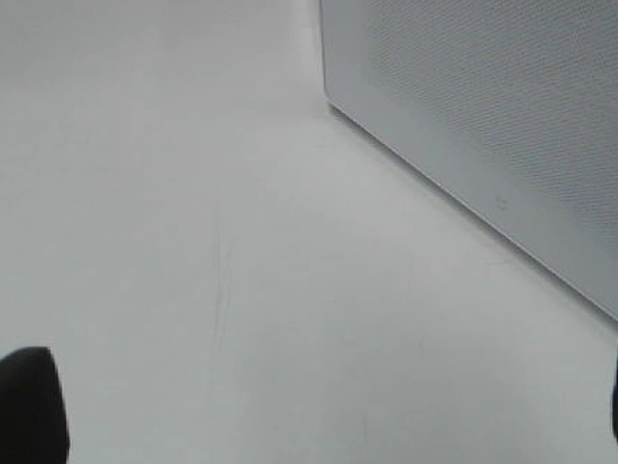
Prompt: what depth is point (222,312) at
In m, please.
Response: Looks like 0.432 meters.

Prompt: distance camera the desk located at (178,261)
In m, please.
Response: The depth is 0.460 meters.

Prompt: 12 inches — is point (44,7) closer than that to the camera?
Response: no

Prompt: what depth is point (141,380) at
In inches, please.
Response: About 16.1 inches.

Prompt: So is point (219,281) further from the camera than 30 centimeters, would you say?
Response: yes

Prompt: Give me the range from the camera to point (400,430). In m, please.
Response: 0.376 meters or so.

